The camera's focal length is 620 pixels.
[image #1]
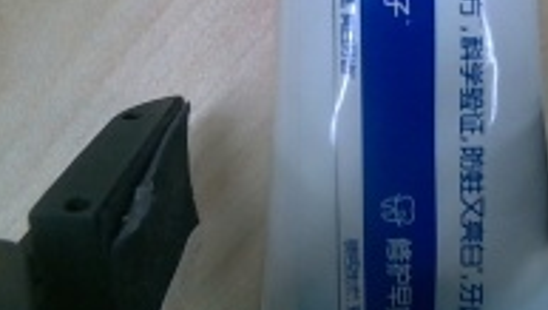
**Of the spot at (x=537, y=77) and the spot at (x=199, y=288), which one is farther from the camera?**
The spot at (x=199, y=288).

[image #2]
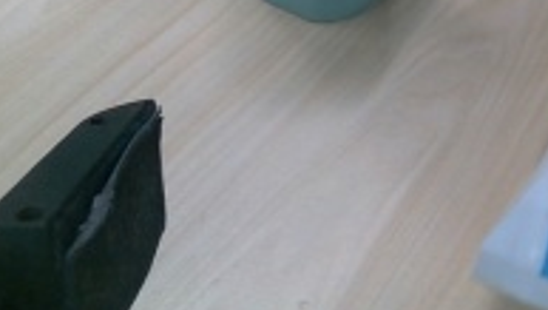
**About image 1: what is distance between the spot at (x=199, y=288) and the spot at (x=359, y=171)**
4 centimeters.

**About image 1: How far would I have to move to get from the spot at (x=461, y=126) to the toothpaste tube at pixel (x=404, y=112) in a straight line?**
1 centimeter.

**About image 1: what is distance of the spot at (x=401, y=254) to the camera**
9 centimeters.

